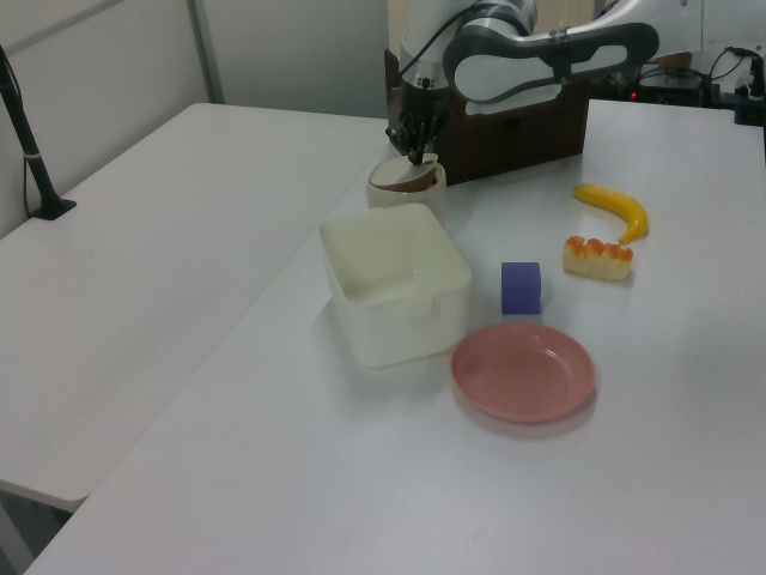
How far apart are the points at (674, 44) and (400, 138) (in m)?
0.424
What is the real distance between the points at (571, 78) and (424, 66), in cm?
22.3
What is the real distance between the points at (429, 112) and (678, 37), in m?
0.371
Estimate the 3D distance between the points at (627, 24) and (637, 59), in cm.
4.5
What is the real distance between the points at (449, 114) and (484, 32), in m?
0.276
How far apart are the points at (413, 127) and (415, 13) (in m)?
0.205
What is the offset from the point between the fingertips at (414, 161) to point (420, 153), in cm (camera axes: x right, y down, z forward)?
0.9, -0.8, -2.4
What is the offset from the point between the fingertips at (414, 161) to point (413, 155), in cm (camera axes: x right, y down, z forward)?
-0.3, -0.5, -2.8
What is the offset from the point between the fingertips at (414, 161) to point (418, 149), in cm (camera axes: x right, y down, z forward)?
0.4, -1.2, -4.4
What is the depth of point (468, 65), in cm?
91.9
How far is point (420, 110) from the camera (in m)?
1.112
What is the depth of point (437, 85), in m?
1.067
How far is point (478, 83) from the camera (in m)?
0.930
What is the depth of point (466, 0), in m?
0.968
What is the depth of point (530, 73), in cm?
91.6
